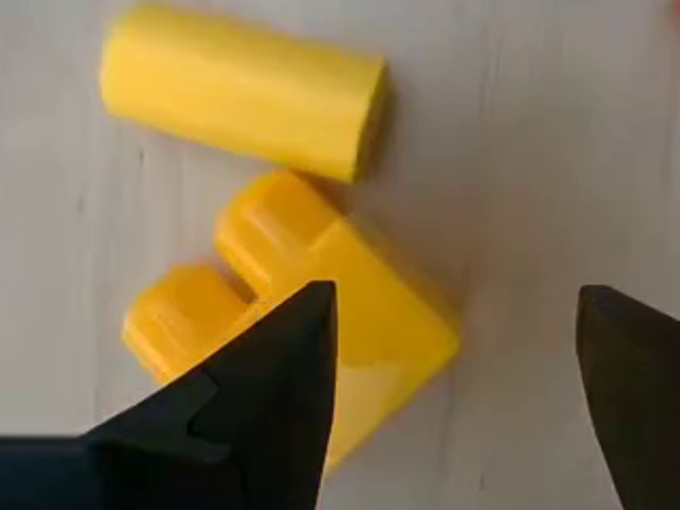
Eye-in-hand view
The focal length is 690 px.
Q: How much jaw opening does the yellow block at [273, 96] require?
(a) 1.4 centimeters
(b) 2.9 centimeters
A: b
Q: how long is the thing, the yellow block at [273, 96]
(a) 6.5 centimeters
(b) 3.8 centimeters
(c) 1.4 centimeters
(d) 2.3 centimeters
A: a
